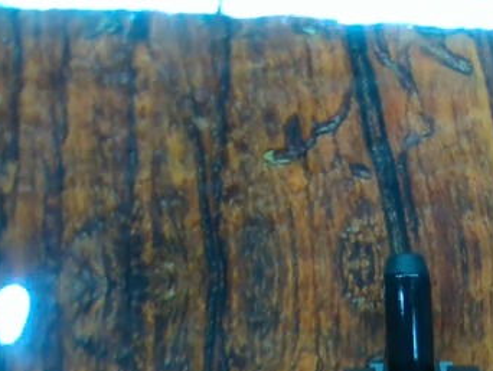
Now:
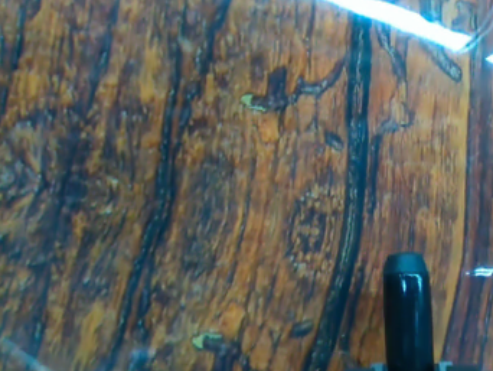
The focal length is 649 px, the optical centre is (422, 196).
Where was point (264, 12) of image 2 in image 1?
[263, 69]
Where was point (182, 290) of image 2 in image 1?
[255, 350]
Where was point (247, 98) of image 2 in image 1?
[269, 155]
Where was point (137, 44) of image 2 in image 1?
[158, 135]
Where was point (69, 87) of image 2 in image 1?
[111, 192]
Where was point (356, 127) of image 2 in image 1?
[379, 151]
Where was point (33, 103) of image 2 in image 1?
[84, 215]
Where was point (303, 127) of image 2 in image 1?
[328, 167]
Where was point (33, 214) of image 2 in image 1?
[109, 313]
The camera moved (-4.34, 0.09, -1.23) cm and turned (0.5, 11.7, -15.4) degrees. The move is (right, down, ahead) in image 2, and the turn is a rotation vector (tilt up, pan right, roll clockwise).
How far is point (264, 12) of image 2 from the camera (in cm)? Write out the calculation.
In image 1: (263, 69)
Lens distortion: small
With the camera's turn undone = (263, 69) rotated by (-0.5, -11.7, 15.4) degrees = (158, 8)
Parallax in x = 158 - 264 = -106 px
Pixels from centre = 158 - 422 = -264 px
Depth = (focal length * move right - pixels from centre * move ahead) / parallax = (649 * (-4.34) - (-264) * (-1.23)) / (-106) = (-2816.66 - 324.72) / (-106) = -3141.38 / (-106) = 29.6 cm
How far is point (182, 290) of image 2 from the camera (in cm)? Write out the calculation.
In image 1: (255, 350)
Lens distortion: small
With the camera's turn undone = (255, 350) rotated by (-0.5, -11.7, 15.4) degrees = (64, 296)
Parallax in x = 64 - 182 = -118 px
Pixels from centre = 64 - 422 = -358 px
Depth = (focal length * move right - pixels from centre * move ahead) / parallax = (649 * (-4.34) - (-358) * (-1.23)) / (-118) = (-2816.66 - 440.34) / (-118) = -3257 / (-118) = 27.6 cm
